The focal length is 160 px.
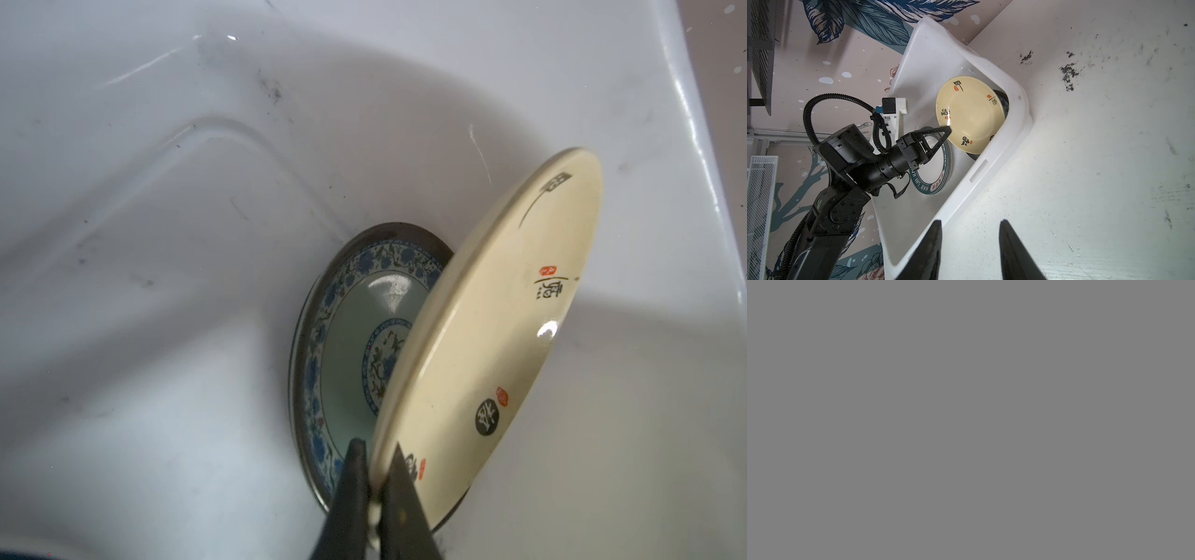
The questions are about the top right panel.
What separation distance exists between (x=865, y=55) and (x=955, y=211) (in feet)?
1.464

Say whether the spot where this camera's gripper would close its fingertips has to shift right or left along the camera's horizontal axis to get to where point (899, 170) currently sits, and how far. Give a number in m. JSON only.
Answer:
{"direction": "left", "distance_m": 0.141}

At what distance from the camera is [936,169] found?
0.445m

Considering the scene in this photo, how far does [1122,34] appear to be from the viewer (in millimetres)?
237

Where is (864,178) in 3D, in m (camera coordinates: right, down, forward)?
(-0.204, 0.073, 0.301)

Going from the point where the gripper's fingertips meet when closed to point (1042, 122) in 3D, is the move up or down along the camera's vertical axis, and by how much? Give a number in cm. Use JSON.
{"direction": "up", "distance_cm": 7.7}

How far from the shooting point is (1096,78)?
0.252m

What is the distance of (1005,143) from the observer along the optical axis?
7.27 inches

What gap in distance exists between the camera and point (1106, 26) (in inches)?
9.81

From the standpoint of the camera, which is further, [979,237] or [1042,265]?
[979,237]

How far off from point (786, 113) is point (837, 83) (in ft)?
0.772

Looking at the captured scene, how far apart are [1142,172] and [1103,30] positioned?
0.688 ft

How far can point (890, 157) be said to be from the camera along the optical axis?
309 millimetres

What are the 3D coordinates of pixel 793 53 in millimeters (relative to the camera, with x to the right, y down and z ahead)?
(-419, -186, 371)

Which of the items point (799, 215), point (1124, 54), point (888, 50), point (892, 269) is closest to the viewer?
point (1124, 54)

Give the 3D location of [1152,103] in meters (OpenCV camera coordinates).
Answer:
(0.247, -0.043, 0.212)

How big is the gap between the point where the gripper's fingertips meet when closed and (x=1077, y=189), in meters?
0.242

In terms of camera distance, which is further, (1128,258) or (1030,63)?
(1030,63)

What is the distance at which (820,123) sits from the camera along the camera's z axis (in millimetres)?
616

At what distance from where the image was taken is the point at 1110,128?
0.237 metres

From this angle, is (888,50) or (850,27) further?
(888,50)

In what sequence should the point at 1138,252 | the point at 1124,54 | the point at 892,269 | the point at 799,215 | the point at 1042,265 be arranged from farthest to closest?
the point at 799,215, the point at 892,269, the point at 1042,265, the point at 1124,54, the point at 1138,252

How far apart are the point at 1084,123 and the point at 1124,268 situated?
7.81 inches

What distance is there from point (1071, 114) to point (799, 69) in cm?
64.9

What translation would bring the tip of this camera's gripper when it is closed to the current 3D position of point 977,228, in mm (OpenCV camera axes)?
(19, 152, 278)

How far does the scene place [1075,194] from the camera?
0.259 metres

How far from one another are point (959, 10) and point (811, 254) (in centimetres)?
51.2
